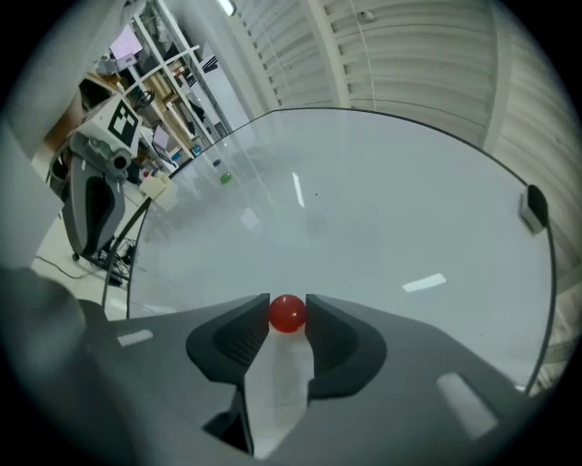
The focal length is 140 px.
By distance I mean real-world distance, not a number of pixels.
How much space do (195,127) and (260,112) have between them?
52.55 inches

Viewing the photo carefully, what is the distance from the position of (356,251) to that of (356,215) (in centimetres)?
4.6

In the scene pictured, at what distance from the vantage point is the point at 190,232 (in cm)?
23.5

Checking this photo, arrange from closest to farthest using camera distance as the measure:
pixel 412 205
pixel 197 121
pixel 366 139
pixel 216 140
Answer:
pixel 412 205, pixel 366 139, pixel 197 121, pixel 216 140

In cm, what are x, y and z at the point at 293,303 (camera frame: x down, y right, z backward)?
(6.2, 0.2, -10.9)

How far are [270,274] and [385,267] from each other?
116mm

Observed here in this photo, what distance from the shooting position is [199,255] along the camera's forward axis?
0.637 ft

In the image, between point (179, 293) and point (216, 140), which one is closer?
point (179, 293)

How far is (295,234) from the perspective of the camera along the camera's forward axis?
0.533 feet

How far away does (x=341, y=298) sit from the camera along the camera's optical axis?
0.367 ft

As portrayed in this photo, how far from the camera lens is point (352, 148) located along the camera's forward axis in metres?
0.225

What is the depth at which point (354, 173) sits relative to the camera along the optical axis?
7.44 inches

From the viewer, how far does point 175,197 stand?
37.8 centimetres

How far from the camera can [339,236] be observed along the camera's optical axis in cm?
14.4

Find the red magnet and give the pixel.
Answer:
(286, 312)

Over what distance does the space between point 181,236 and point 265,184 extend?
8.12 inches

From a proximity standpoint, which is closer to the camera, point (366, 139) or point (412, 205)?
point (412, 205)

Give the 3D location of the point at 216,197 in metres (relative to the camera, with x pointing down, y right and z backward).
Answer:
(-0.073, -0.160, -0.270)
